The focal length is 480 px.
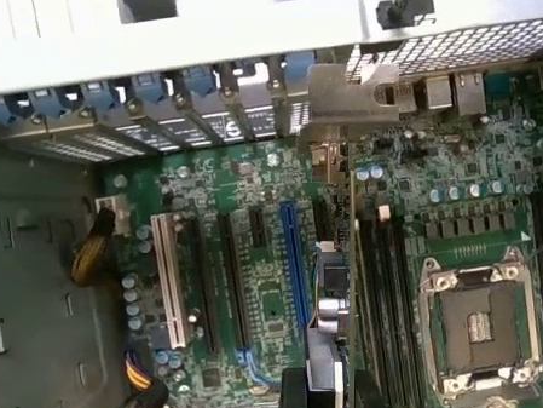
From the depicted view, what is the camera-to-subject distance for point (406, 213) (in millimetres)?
309

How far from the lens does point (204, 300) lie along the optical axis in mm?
306

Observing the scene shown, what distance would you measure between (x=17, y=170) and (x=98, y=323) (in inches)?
4.14

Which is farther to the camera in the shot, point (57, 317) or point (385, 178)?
point (385, 178)

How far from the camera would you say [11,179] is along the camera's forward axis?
225mm

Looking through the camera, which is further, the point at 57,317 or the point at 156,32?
the point at 57,317

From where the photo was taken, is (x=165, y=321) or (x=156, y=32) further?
(x=165, y=321)

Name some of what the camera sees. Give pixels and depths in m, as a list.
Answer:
- open CPU socket (481, 328): 0.304 m

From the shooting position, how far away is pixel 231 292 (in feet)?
1.014

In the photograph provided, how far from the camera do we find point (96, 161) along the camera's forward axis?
30.3 cm

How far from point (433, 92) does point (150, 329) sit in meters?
0.230

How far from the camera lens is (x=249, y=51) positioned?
6.38 inches

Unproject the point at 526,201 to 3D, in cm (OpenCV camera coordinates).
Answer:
(16.9, -0.2, 30.7)

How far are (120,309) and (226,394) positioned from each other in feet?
0.294

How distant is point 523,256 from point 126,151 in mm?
261

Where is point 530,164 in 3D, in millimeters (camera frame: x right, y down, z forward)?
(170, -26, 307)

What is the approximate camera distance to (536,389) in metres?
0.300

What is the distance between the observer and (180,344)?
0.981 feet
